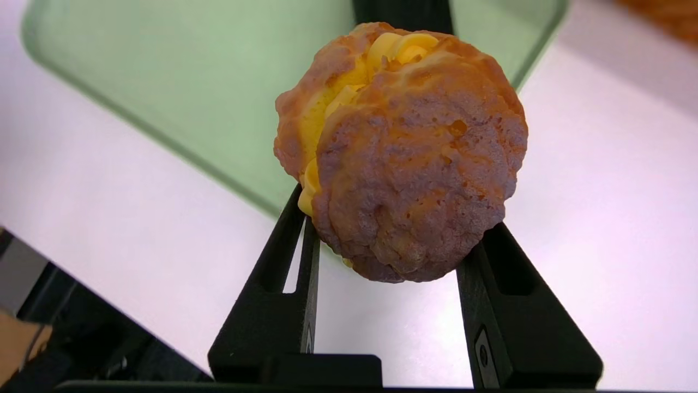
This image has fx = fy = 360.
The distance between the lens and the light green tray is 29.0 cm.
